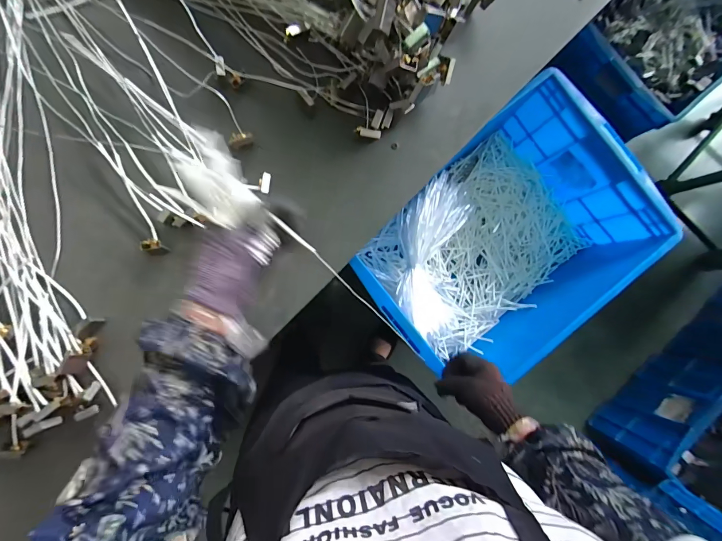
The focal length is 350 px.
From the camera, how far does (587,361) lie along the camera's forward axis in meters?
1.205

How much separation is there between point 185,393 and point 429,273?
23.90 inches

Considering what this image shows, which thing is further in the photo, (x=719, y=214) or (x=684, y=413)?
(x=719, y=214)

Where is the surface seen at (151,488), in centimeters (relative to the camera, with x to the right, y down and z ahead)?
(-17.1, 17.8, 28.9)

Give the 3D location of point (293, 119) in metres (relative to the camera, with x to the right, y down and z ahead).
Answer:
(-0.102, -0.229, 0.535)

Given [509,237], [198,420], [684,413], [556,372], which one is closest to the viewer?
[198,420]

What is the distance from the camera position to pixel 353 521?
0.730 feet

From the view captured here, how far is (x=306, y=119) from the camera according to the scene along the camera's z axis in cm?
53.7

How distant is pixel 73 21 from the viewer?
0.502 meters

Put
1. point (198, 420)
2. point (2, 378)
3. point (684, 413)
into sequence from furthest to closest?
point (684, 413) > point (2, 378) > point (198, 420)

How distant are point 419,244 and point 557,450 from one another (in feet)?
1.477

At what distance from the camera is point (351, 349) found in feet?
3.403

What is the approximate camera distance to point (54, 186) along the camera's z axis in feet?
1.644

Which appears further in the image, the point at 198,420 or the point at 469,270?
the point at 469,270

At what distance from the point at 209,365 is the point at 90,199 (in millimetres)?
371

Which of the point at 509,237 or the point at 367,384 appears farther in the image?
the point at 509,237

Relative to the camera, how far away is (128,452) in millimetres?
295

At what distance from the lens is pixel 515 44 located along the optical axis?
0.548m

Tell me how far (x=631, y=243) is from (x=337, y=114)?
2.087 feet

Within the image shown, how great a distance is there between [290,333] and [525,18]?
0.867 metres

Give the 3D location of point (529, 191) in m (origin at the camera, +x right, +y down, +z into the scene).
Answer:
(0.384, -0.179, 0.801)

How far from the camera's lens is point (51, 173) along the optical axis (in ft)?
1.642

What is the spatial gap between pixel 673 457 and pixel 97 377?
4.129ft
